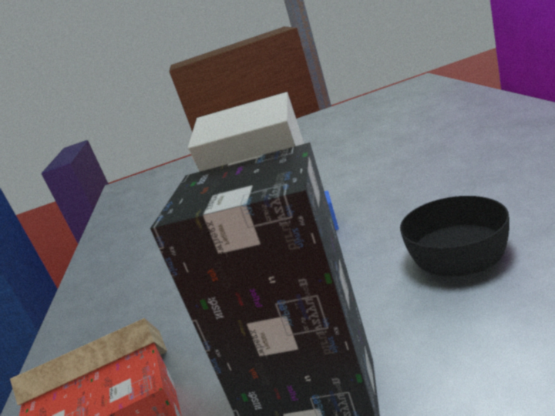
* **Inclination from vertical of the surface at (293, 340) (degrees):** 0 deg
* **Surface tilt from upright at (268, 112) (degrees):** 78 deg
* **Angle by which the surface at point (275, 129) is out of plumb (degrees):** 11 deg
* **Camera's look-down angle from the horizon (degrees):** 23 deg
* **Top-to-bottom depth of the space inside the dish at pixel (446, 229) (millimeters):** 33 mm
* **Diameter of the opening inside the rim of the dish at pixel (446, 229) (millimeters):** 104 mm
